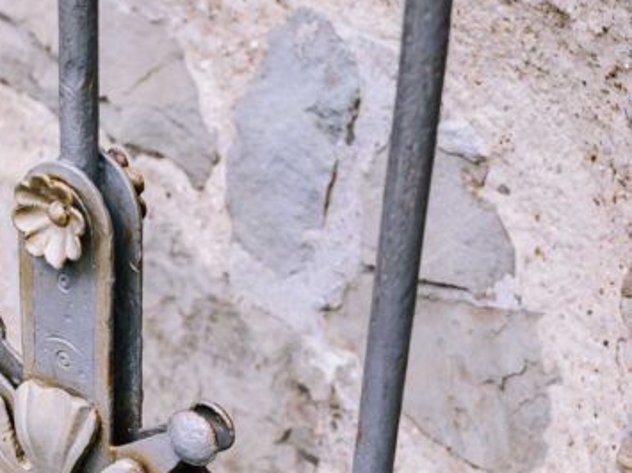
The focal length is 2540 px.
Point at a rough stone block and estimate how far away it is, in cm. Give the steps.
Position in the image: (291, 141)
Edge pixels: (266, 264), (317, 13)
Span in pixels = √((317 − 266)² + (264 − 13)²) = 256 px
Physical span ≈ 15.5 cm
Distance from the camera = focal length × physical span ÷ span in pixels = 2540 × 15.5 ÷ 256 = 153.8 cm
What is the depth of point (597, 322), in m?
1.365
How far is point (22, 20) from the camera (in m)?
1.765
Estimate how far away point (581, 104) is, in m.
1.329
